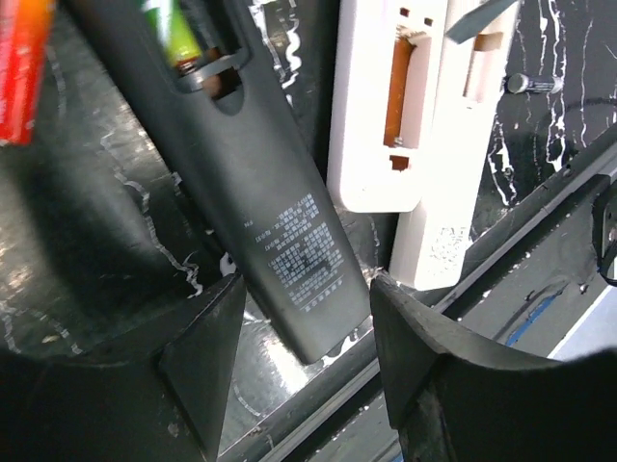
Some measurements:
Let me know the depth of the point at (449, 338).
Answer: It's about 8.5 centimeters away.
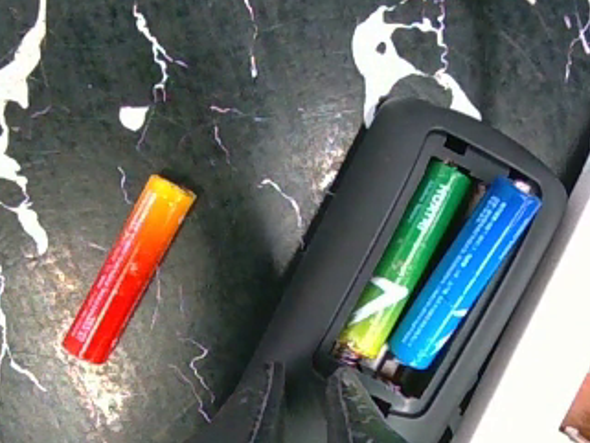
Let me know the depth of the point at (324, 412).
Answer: It's about 14.7 centimeters away.
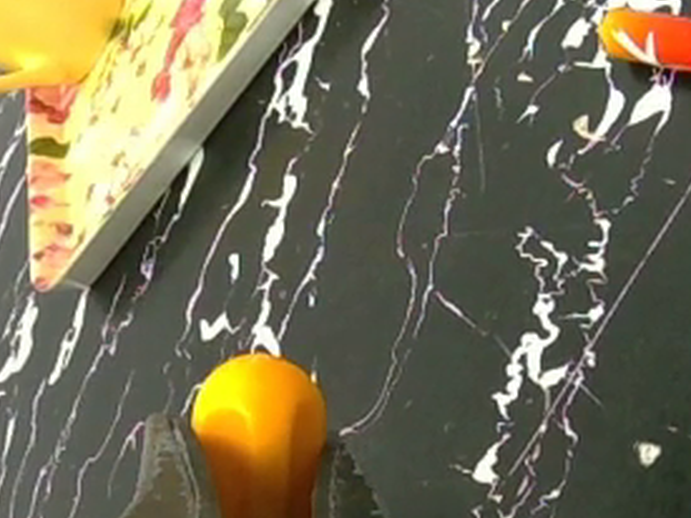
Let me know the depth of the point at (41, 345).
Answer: It's about 41.0 centimeters away.
